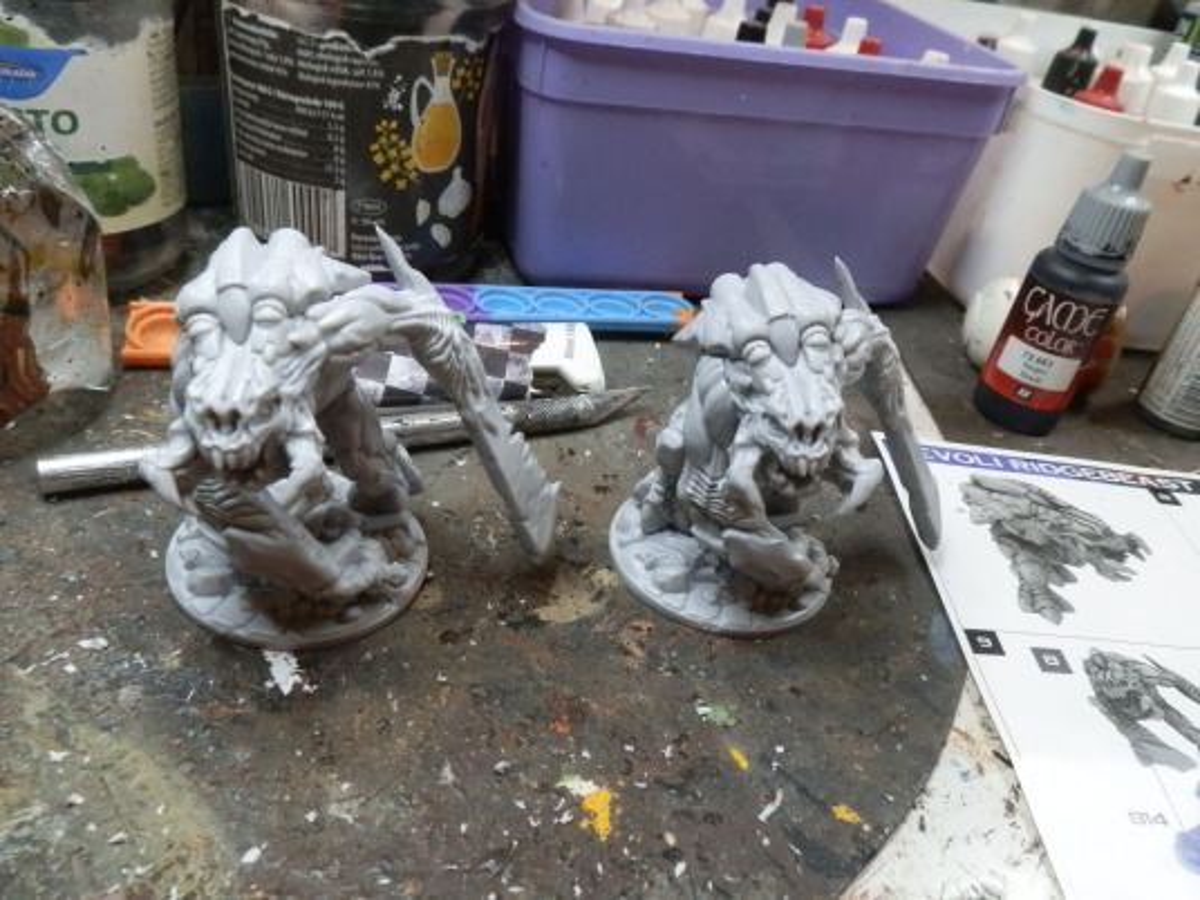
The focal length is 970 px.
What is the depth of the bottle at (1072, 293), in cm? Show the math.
Edge pixels: (1143, 153), (1006, 428)
Physical size across the line of sight ~ 8.2 cm
Size in the image = sqrt((1143 - 1006)**2 + (428 - 153)**2) = 307 px
Depth = focal length * physical size / size in the image = 970 * 8.2 / 307 = 25.9 cm
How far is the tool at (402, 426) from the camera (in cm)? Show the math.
Edge pixels: (38, 480), (630, 403)
Physical size across the line of sight ~ 13.8 cm
Size in the image = sqrt((630 - 38)**2 + (480 - 403)**2) = 597 px
Depth = focal length * physical size / size in the image = 970 * 13.8 / 597 = 22.4 cm
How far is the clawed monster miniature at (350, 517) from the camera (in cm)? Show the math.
Edge pixels: (289, 227), (289, 651)
Physical size across the line of sight ~ 7.4 cm
Size in the image = 651 - 227 = 424 px
Depth = focal length * physical size / size in the image = 970 * 7.4 / 424 = 16.9 cm
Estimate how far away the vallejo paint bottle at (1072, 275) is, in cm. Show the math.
Edge pixels: (1141, 151), (1002, 427)
Physical size across the line of sight ~ 8.3 cm
Size in the image = sqrt((1141 - 1002)**2 + (427 - 151)**2) = 309 px
Depth = focal length * physical size / size in the image = 970 * 8.3 / 309 = 26.1 cm
